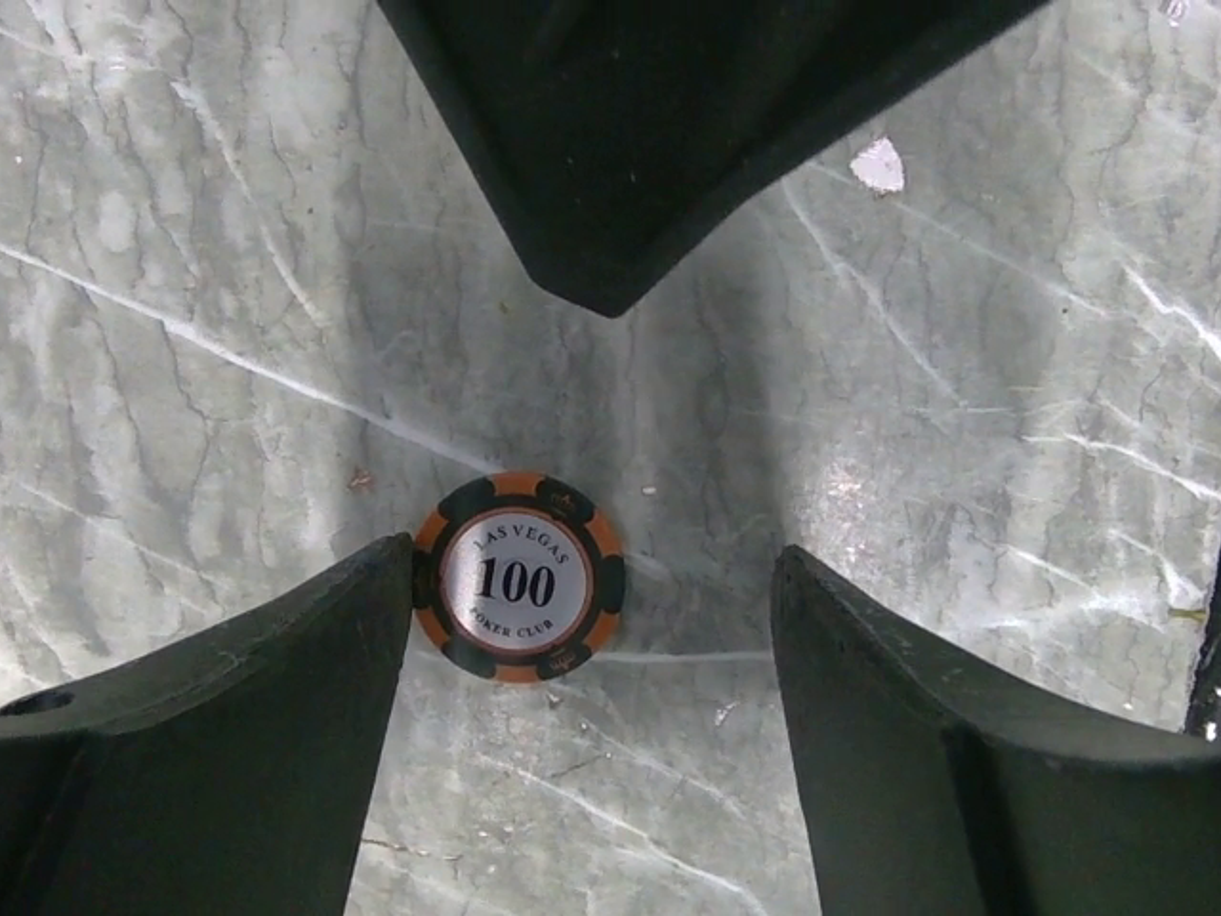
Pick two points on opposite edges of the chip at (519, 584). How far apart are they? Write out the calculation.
Real size ≈ 4.0 cm
Edges: (519, 472), (519, 682)
Apparent size = 682 − 472 = 210 px
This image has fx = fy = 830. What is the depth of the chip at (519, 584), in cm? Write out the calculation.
Depth = focal length × real size / apparent size = 830 × 4.0 / 210 = 15.8 cm
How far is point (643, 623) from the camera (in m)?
0.15
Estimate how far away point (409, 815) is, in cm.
16.2
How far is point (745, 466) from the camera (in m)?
0.15
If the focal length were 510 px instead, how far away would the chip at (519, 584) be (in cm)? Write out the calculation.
Depth = focal length × real size / apparent size = 510 × 4.0 / 210 = 9.7 cm
